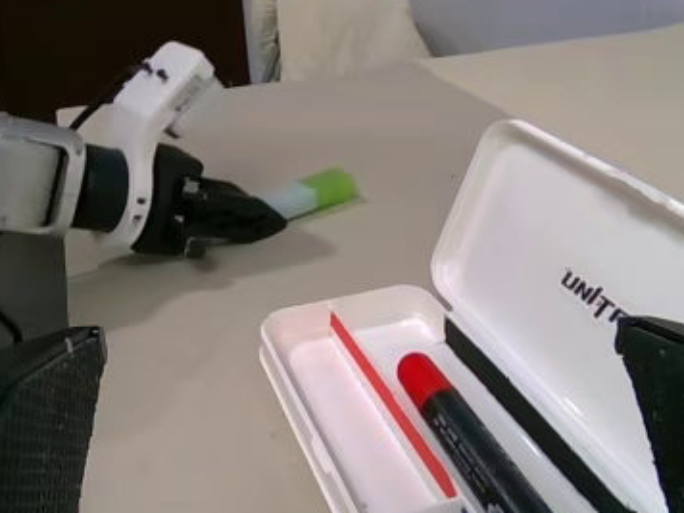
(1) Kindly provide the distance between the spot at pixel x=569, y=333 and the spot at pixel x=72, y=164.
(A) 48 mm
(B) 84 mm
(C) 145 mm
(D) 252 mm
Solution: D
(2) What distance separates the spot at pixel x=214, y=246 from the camera?
(A) 155 mm
(B) 463 mm
(C) 268 mm
(D) 90 mm
Solution: B
(3) checking depth order, the spot at pixel x=72, y=164 or the spot at pixel x=504, y=423 nearer the camera?
(A) the spot at pixel x=72, y=164
(B) the spot at pixel x=504, y=423
Solution: B
(4) does the camera sit more than 200 mm from the spot at pixel x=210, y=348
(A) Yes
(B) No
Solution: A
(5) Find the depth of the spot at pixel x=590, y=464.
(A) 125 mm
(B) 273 mm
(C) 57 mm
Solution: B
